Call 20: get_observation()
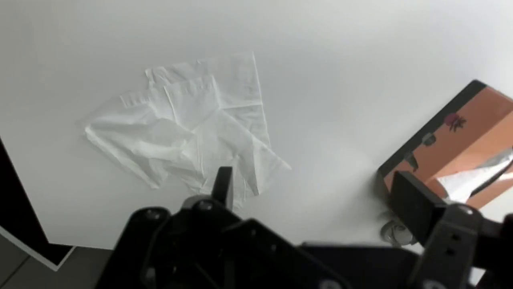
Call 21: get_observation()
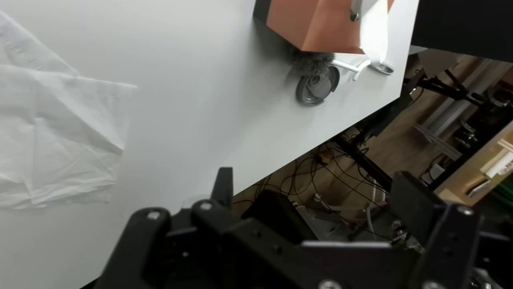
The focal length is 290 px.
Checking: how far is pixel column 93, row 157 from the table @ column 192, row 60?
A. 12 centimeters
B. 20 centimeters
B. 20 centimeters
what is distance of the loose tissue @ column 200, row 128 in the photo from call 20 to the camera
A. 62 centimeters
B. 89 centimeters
A. 62 centimeters
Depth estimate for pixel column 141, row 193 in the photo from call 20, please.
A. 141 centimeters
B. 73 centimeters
B. 73 centimeters
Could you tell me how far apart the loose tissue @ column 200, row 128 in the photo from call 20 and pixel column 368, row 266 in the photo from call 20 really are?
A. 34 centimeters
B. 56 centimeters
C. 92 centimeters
B. 56 centimeters
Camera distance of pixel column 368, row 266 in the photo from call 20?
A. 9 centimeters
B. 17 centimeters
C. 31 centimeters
A. 9 centimeters
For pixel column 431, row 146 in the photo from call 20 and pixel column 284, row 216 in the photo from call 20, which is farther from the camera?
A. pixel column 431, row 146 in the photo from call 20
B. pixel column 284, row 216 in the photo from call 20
B. pixel column 284, row 216 in the photo from call 20
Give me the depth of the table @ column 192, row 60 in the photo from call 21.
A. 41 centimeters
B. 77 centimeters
A. 41 centimeters
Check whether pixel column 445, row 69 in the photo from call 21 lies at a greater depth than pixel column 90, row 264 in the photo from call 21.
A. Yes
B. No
A. Yes
